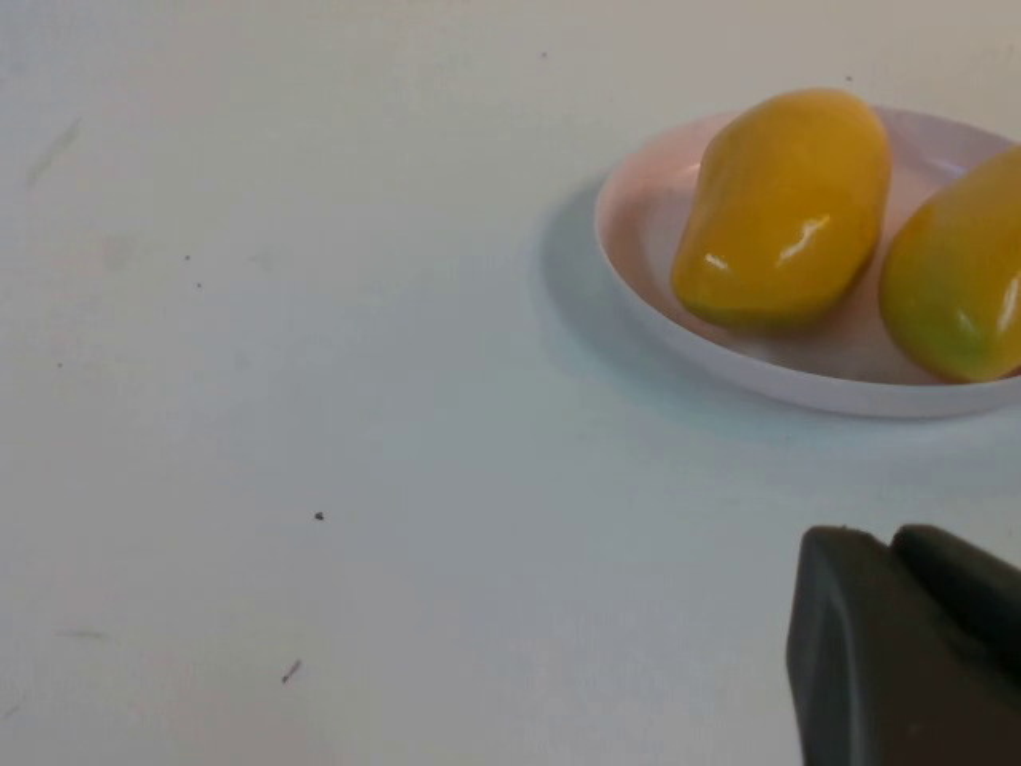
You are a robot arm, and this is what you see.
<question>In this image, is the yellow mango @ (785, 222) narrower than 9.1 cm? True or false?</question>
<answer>true</answer>
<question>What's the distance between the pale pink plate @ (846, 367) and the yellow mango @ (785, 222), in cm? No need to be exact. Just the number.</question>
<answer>6</answer>
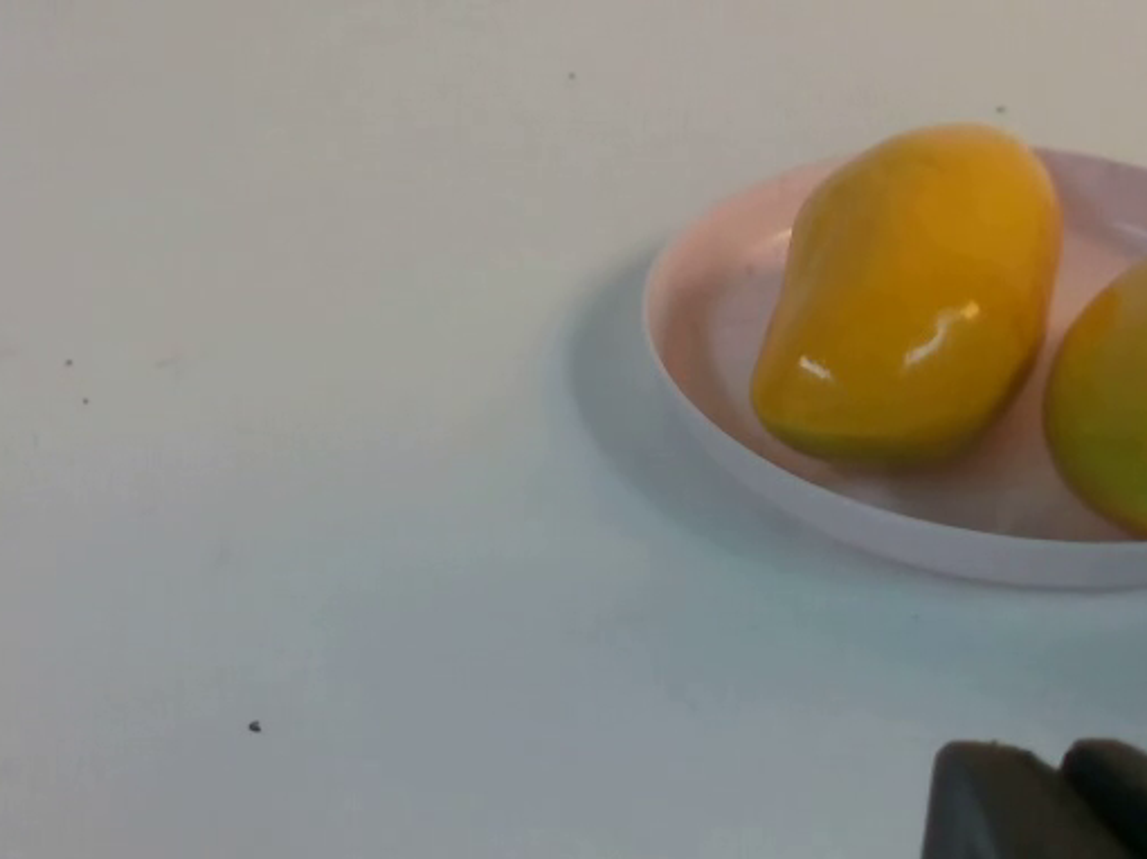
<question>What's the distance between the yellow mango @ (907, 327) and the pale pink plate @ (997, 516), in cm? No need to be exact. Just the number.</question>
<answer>5</answer>
